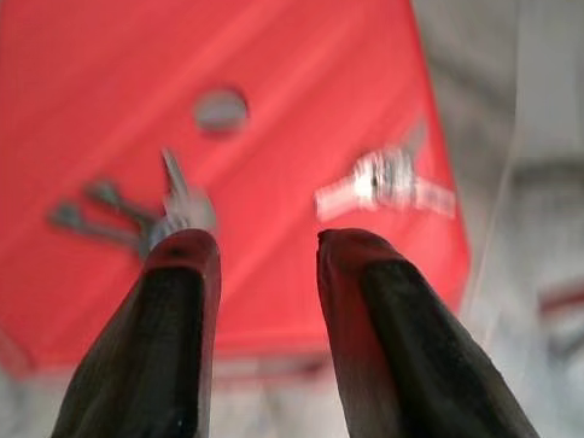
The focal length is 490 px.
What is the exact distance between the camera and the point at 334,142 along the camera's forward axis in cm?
27.7

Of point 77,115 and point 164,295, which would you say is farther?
point 77,115

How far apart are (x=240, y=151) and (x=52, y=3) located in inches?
5.94

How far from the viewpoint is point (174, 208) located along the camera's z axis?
250 mm

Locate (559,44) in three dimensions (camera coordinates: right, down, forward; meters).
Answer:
(0.481, -0.317, 0.910)

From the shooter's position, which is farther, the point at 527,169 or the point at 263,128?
the point at 527,169

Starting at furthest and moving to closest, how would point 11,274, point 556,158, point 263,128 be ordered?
point 556,158 > point 263,128 > point 11,274

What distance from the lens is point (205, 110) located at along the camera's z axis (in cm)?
27.2

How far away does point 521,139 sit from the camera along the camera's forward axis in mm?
857

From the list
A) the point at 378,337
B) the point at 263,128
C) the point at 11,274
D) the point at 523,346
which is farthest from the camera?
the point at 523,346

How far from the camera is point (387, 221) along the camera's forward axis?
266mm

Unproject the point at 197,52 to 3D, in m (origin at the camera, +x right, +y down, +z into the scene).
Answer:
(-0.056, -0.099, 0.283)

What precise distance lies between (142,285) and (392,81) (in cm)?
25.8

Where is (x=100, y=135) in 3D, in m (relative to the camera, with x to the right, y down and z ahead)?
(-0.105, -0.046, 0.258)

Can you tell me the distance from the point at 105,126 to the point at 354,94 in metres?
0.144

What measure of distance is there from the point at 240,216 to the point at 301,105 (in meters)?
0.077

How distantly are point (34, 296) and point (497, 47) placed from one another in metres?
0.892

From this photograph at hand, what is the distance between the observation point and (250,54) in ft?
0.944

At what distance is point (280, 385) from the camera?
2.138ft

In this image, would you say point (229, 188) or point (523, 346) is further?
point (523, 346)

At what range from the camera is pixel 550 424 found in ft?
2.311

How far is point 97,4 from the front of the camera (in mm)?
285

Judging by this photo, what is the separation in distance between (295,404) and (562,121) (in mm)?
665
